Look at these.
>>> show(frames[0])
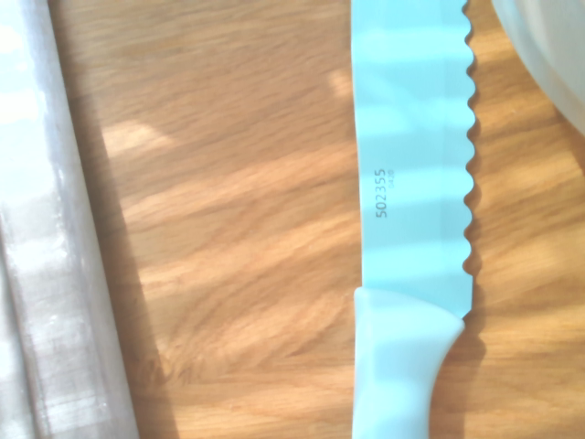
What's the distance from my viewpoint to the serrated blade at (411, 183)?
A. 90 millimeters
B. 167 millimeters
B. 167 millimeters
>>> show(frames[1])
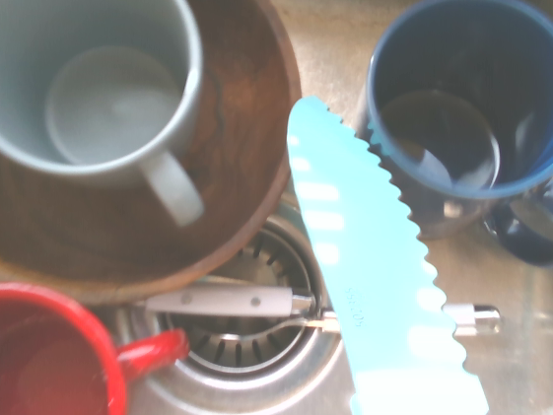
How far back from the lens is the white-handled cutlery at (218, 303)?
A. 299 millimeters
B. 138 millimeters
A. 299 millimeters
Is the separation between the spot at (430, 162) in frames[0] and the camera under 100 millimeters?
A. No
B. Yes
A. No
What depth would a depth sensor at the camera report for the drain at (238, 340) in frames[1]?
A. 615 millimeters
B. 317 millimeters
B. 317 millimeters
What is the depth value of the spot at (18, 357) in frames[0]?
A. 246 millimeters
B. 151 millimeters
B. 151 millimeters
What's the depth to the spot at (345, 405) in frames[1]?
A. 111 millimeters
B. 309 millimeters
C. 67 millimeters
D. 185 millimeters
B. 309 millimeters
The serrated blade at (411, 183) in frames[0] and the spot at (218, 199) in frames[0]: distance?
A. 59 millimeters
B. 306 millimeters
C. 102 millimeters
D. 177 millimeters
A. 59 millimeters
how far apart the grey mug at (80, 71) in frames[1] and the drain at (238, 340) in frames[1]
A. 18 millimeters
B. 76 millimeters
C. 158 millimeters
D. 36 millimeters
C. 158 millimeters
